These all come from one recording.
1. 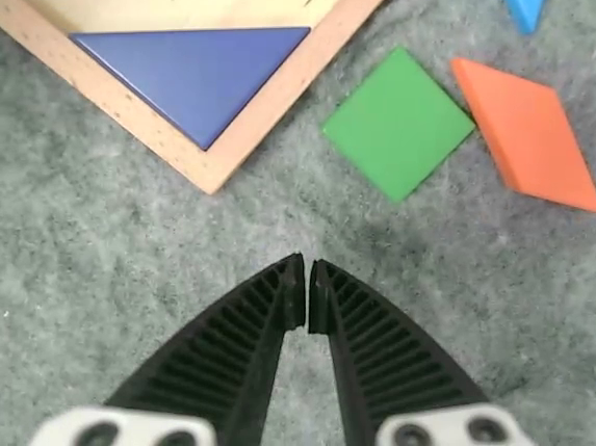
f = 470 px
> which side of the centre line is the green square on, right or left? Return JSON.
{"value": "right"}
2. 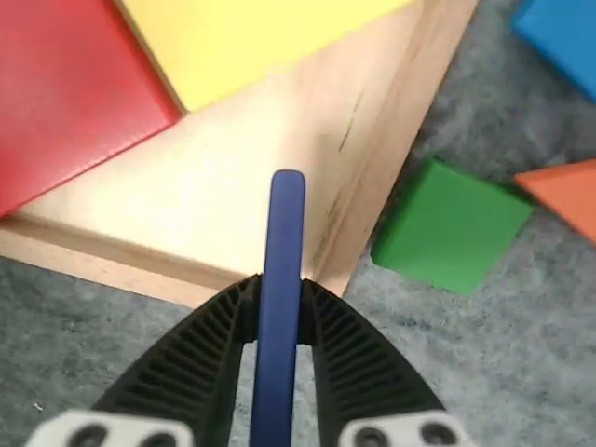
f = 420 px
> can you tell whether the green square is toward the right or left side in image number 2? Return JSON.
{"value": "right"}
